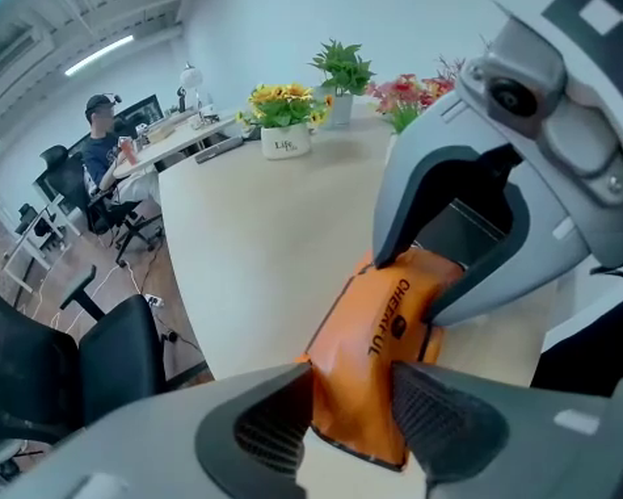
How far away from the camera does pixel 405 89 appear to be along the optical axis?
247mm

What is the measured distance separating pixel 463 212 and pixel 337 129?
2.005ft

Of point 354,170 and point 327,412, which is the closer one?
point 327,412

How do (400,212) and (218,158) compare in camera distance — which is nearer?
(400,212)

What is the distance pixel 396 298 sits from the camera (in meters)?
0.11

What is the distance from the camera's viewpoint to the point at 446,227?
174 mm

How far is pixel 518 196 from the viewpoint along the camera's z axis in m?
0.05

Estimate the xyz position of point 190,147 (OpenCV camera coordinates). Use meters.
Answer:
(-0.789, -0.652, 1.162)

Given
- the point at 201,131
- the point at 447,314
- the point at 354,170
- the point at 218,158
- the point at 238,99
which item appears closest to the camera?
the point at 447,314

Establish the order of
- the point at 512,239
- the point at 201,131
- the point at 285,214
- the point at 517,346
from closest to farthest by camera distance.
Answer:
1. the point at 512,239
2. the point at 517,346
3. the point at 285,214
4. the point at 201,131

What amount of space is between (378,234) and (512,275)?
79 mm

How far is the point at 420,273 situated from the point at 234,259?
248mm

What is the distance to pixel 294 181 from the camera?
405 millimetres

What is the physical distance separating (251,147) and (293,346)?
613 millimetres

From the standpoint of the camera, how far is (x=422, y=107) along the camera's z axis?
26.5 cm

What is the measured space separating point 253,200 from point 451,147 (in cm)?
35.9

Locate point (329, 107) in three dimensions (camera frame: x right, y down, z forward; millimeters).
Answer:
(29, -319, 397)

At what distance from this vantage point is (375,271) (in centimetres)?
12.7

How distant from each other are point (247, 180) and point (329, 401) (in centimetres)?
45.3

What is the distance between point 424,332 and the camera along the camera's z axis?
0.10 m

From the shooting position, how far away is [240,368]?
181 millimetres

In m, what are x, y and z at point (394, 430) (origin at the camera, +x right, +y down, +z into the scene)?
(0.039, 0.094, 0.072)

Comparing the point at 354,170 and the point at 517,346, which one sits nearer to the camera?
the point at 517,346
